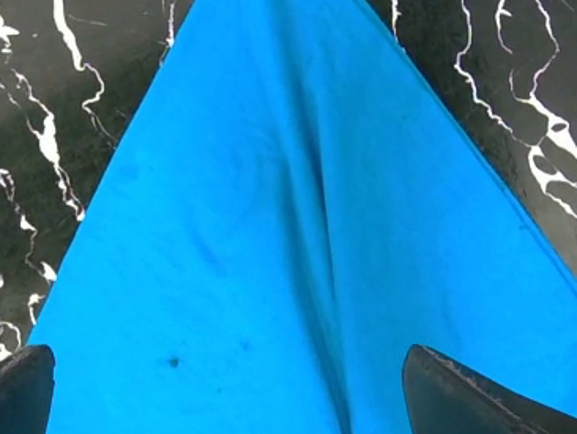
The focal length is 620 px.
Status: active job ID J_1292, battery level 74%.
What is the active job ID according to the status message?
The active job ID is J_1292.
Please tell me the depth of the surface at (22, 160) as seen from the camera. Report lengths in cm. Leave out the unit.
36.9
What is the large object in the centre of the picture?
A piece of blue fabric
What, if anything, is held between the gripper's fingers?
Nothing appears to be held
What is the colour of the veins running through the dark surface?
White
